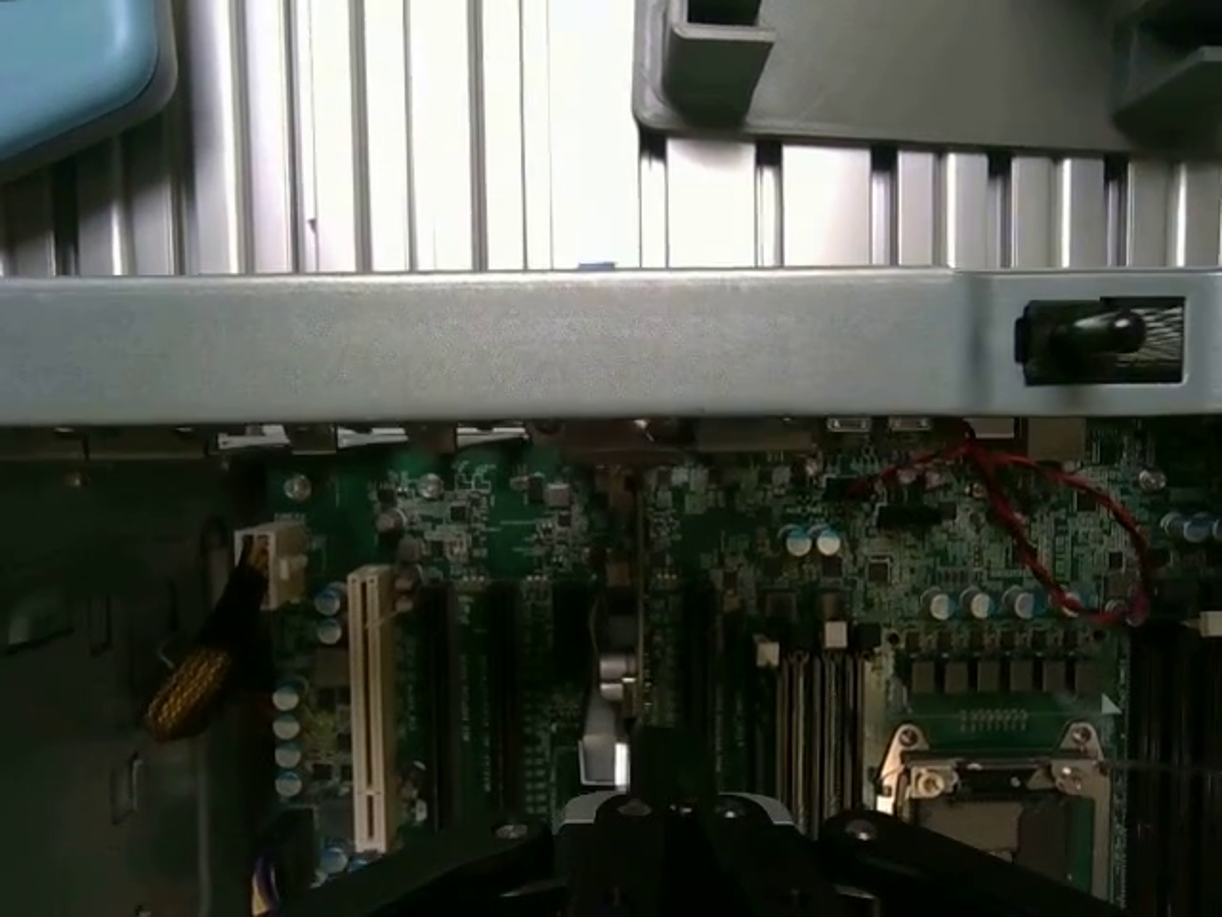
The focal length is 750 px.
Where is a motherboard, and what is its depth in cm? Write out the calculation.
Pixel: (825, 610)
Endpoints: (275, 655), (1128, 660)
Size in the image = sqrt((1128 - 275)^2 + (660 - 655)^2) = 853 px
True size ≈ 27.4 cm
Depth = focal length * true size / size in the image = 750 * 27.4 / 853 = 24.1 cm
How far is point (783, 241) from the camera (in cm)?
25.2
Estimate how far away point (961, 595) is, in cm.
23.8
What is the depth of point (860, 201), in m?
0.252
